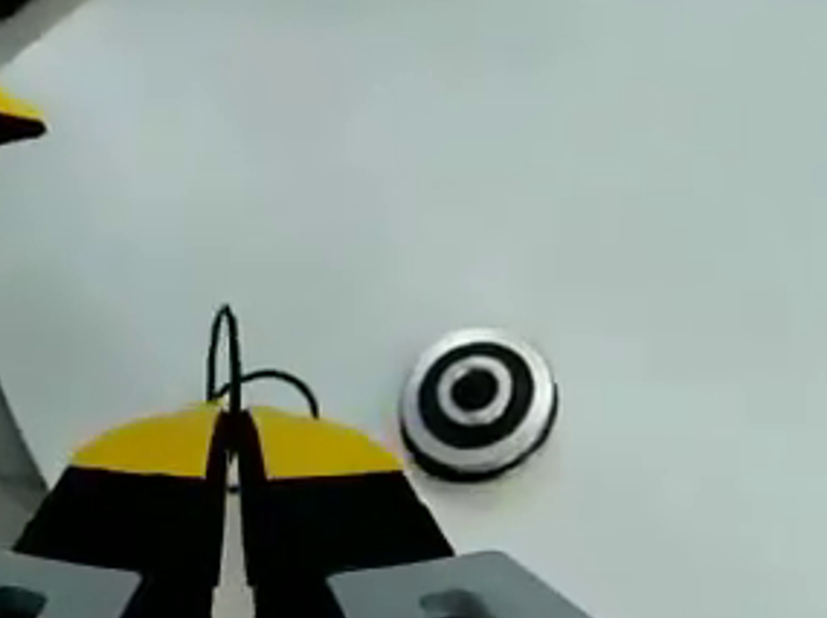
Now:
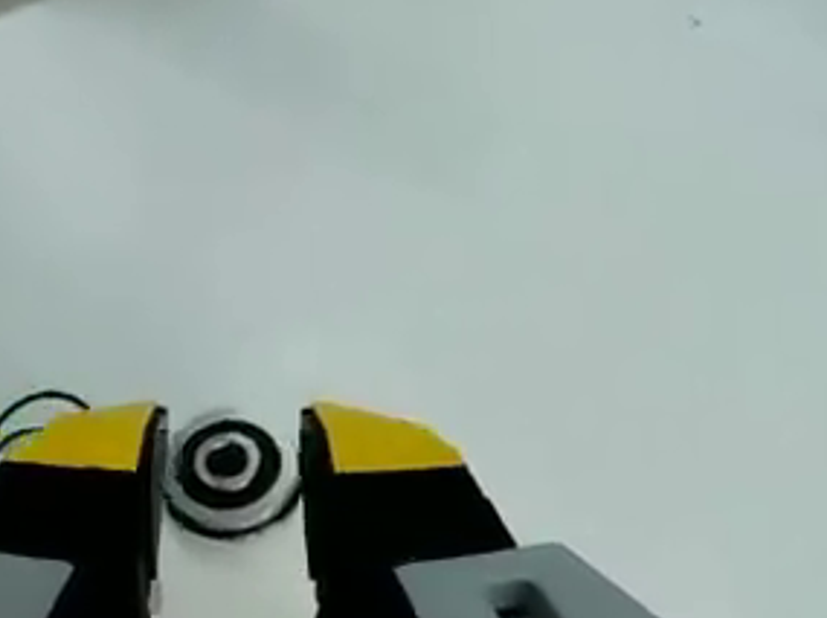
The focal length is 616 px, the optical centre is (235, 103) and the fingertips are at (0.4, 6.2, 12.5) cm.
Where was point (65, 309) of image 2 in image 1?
[230, 281]
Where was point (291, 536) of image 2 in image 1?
[549, 464]
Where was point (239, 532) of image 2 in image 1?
[497, 469]
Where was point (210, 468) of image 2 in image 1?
[457, 402]
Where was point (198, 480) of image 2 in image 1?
[446, 418]
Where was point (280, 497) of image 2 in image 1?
[537, 422]
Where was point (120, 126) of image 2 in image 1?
[219, 83]
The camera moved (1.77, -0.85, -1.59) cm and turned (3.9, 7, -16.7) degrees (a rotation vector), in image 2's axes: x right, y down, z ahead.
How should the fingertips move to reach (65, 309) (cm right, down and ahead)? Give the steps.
Same point in image 1: (230, 281)
Lens distortion: too large to triangulate
Depth ≈ 24.8 cm
Right of the camera ≈ -7.3 cm
Down from the camera ≈ 8.8 cm
From the fingertips = (right, down, depth) - fingertips = (-7.3, 8.8, 24.8) - (0.4, 6.2, 12.5) = (-7.7, 2.6, 12.3) cm
Between the fingers? no
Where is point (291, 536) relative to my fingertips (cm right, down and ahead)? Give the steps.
Same point in image 1: (549, 464)
Lens distortion: too large to triangulate
Depth ≈ 15.3 cm
Right of the camera ≈ 1.7 cm
Down from the camera ≈ 13.1 cm
From the fingertips = (right, down, depth) - fingertips = (1.7, 13.1, 15.3) - (0.4, 6.2, 12.5) = (1.3, 6.9, 2.8) cm
Between the fingers? no
